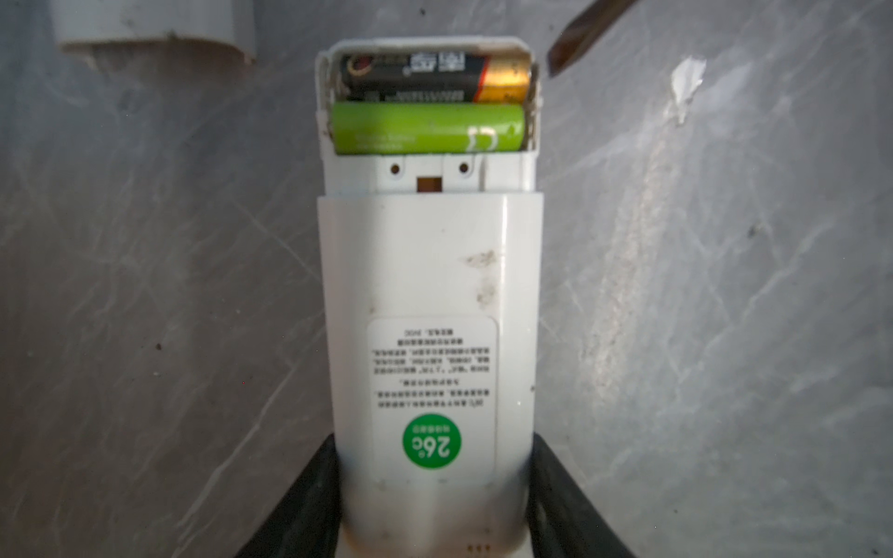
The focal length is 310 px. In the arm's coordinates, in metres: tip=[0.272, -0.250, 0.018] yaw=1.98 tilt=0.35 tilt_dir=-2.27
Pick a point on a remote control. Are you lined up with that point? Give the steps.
Remote control: at (430, 299)
Spot straight below the gripper: (432, 454)
Error right in the image ≈ 0.001 m
Error up in the image ≈ 0.048 m
Image right, in the arm's axes = (cos(yaw), sin(yaw)) = (cos(1.98), sin(1.98)) = (-0.398, 0.917)
Image up, in the arm's axes = (-sin(yaw), cos(yaw)) = (-0.917, -0.398)
Move = error right · image right + error up · image up = 0.001 · (-0.398, 0.917) + 0.048 · (-0.917, -0.398) = (-0.044, -0.018) m
Target = tip + move = (0.272, -0.250) + (-0.044, -0.018) = (0.228, -0.268) m
Distance to move = √((-0.044)² + (-0.018)²) = 0.048 m
Lined up (within 0.02 m)? 0.048 ≥ 0.02, so no
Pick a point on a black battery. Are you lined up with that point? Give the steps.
Black battery: at (415, 77)
Spot straight below the gripper: (432, 454)
Error right in the image ≈ -0.002 m
Error up in the image ≈ 0.095 m
Image right, in the arm's axes = (cos(yaw), sin(yaw)) = (cos(1.98), sin(1.98)) = (-0.398, 0.917)
Image up, in the arm's axes = (-sin(yaw), cos(yaw)) = (-0.917, -0.398)
Move = error right · image right + error up · image up = -0.002 · (-0.398, 0.917) + 0.095 · (-0.917, -0.398) = (-0.086, -0.040) m
Target = tip + move = (0.272, -0.250) + (-0.086, -0.040) = (0.186, -0.290) m
Distance to move = √((-0.086)² + (-0.040)²) = 0.095 m
Lined up (within 0.02 m)? 0.095 ≥ 0.02, so no
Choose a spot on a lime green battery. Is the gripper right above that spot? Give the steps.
Lime green battery: at (428, 128)
Spot straight below the gripper: (432, 454)
Error right in the image ≈ 0.000 m
Error up in the image ≈ 0.084 m
Image right, in the arm's axes = (cos(yaw), sin(yaw)) = (cos(1.98), sin(1.98)) = (-0.398, 0.917)
Image up, in the arm's axes = (-sin(yaw), cos(yaw)) = (-0.917, -0.398)
Move = error right · image right + error up · image up = 0.000 · (-0.398, 0.917) + 0.084 · (-0.917, -0.398) = (-0.077, -0.033) m
Target = tip + move = (0.272, -0.250) + (-0.077, -0.033) = (0.195, -0.283) m
Distance to move = √((-0.077)² + (-0.033)²) = 0.084 m
Lined up (within 0.02 m)? 0.084 ≥ 0.02, so no
